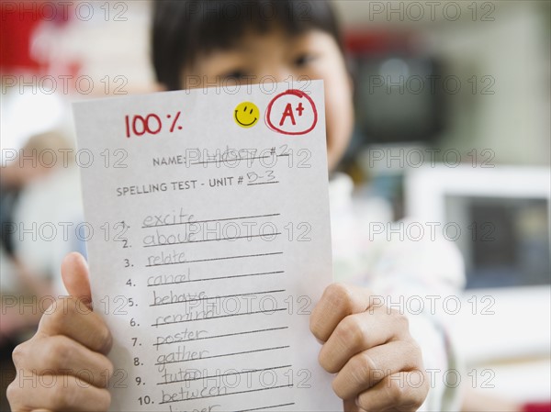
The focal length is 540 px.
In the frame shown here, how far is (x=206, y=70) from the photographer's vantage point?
51 centimetres

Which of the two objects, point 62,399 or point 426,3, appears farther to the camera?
point 426,3

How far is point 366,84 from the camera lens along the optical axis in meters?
2.52

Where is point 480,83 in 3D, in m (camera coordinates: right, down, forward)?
(0.99, -0.60, 2.62)

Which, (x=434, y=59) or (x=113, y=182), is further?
(x=434, y=59)

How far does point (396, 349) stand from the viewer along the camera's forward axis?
33cm

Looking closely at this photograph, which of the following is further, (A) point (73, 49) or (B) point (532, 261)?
(A) point (73, 49)

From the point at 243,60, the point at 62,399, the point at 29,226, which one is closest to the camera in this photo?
the point at 62,399

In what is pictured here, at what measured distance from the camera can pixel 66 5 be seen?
1514 mm

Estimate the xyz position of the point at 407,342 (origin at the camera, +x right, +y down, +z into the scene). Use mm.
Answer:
(82, 85, 339)

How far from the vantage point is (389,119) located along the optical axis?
2529 mm

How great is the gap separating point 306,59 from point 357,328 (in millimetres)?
280

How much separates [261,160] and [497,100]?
246cm

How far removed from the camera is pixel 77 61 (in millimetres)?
1483

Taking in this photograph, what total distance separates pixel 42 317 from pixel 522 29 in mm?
2463

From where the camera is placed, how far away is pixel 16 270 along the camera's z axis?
3.48 feet

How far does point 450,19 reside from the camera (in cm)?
239

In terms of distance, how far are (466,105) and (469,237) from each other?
1.60 metres

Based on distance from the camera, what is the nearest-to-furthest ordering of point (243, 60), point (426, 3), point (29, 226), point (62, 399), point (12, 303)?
point (62, 399) < point (243, 60) < point (12, 303) < point (29, 226) < point (426, 3)

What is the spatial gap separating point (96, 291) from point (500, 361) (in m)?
0.87

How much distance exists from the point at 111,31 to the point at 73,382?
141 cm

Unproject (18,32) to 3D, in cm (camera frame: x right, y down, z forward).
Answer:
(-67, -45, 142)

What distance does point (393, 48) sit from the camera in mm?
2590
